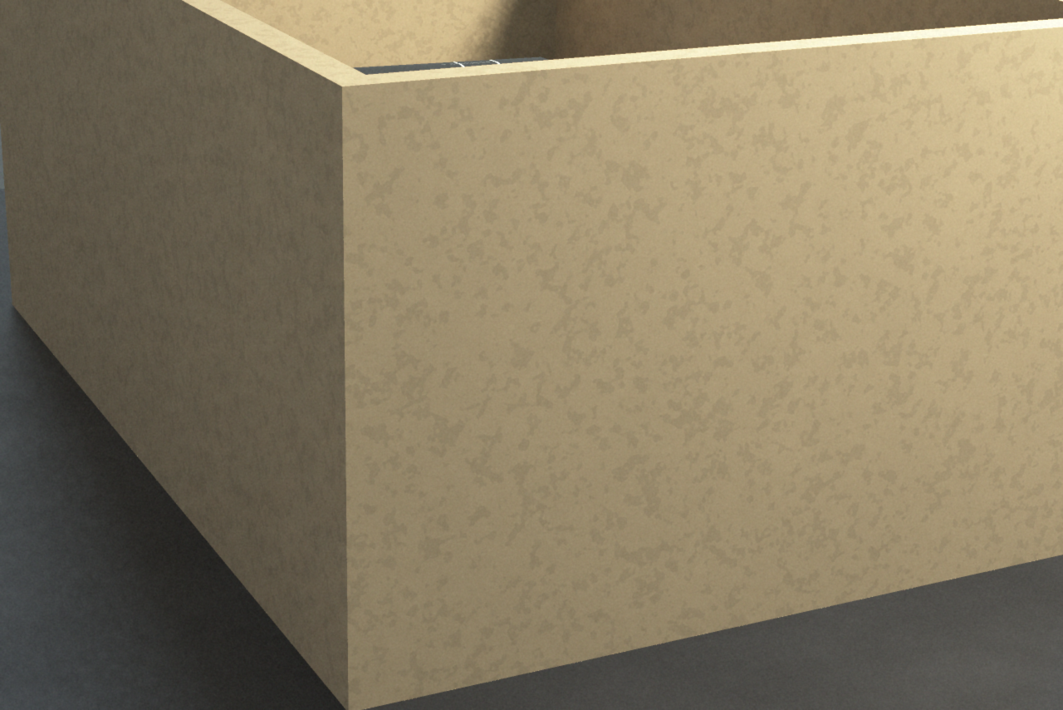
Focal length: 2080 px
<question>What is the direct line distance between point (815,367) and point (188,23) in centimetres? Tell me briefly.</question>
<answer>Going straight from point (815,367) to point (188,23) covers 20.6 cm.</answer>
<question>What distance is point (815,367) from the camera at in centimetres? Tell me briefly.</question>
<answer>Point (815,367) has a depth from the camera of 59.1 cm.</answer>
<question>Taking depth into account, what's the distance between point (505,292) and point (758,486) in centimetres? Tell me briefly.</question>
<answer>The actual distance between point (505,292) and point (758,486) is close to 10.7 cm.</answer>
